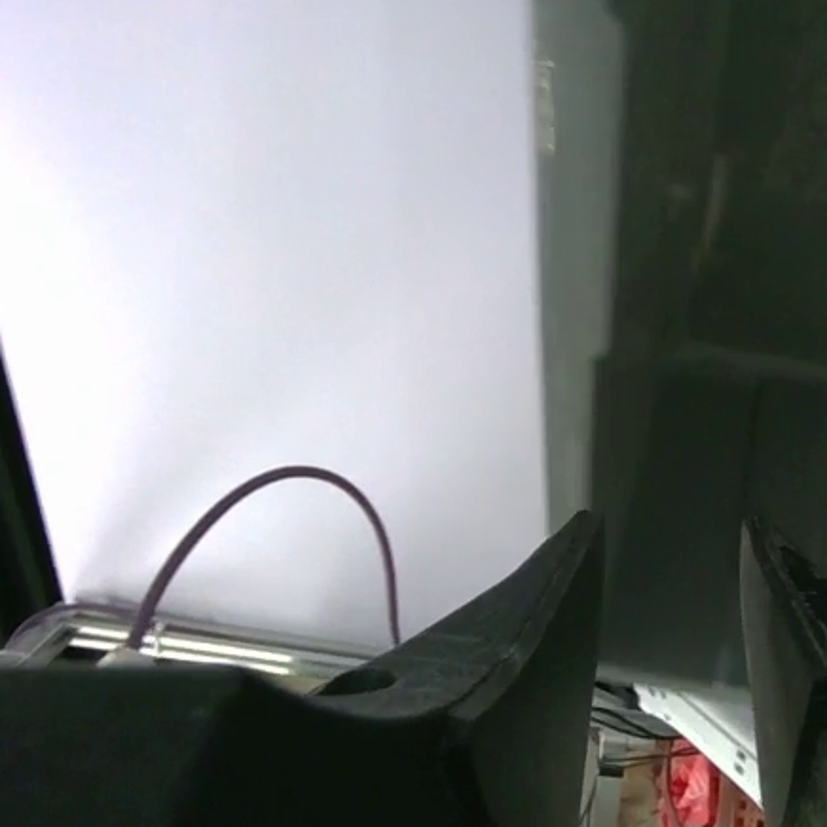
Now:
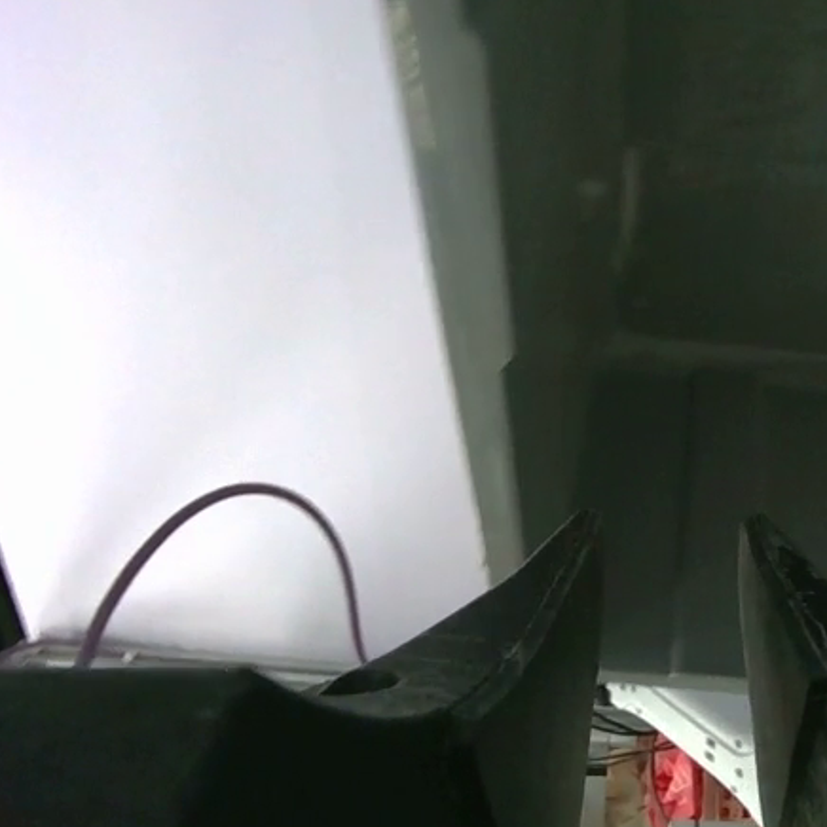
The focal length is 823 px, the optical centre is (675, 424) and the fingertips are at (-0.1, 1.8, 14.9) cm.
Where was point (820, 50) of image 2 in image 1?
out of view
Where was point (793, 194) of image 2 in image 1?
out of view
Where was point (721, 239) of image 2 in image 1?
[805, 257]
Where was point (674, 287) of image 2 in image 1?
[753, 301]
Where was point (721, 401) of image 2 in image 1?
[786, 414]
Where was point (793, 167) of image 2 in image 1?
out of view
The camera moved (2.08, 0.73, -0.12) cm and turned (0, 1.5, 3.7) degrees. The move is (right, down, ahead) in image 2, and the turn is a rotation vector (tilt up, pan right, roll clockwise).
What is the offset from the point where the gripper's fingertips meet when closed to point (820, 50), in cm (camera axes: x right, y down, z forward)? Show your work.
Same point in image 1: out of view, so can't triangulate
Depth ≈ 28.4 cm
Right of the camera = (x − centre x) × depth ÷ focal length = (820 − 675) × 28.4 ÷ 823 = 5.0 cm
Down from the camera = (y − centre y) × depth ÷ focal length = (50 − 424) × 28.4 ÷ 823 = -12.9 cm
From the fingertips = (right, down, depth) − fingertips = (5.0, -12.9, 28.4) − (-0.1, 1.8, 14.9) = (5.1, -14.7, 13.5) cm
Is that point where the fingertips would close? no
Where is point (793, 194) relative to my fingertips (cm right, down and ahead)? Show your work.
Same point in image 1: out of view, so can't triangulate
Depth ≈ 32.3 cm
Right of the camera = (x − centre x) × depth ÷ focal length = (793 − 675) × 32.3 ÷ 823 = 4.6 cm
Down from the camera = (y − centre y) × depth ÷ focal length = (194 − 424) × 32.3 ÷ 823 = -9.0 cm
From the fingertips = (right, down, depth) − fingertips = (4.6, -9.0, 32.3) − (-0.1, 1.8, 14.9) = (4.7, -10.8, 17.4) cm
Is that point where the fingertips would close? no
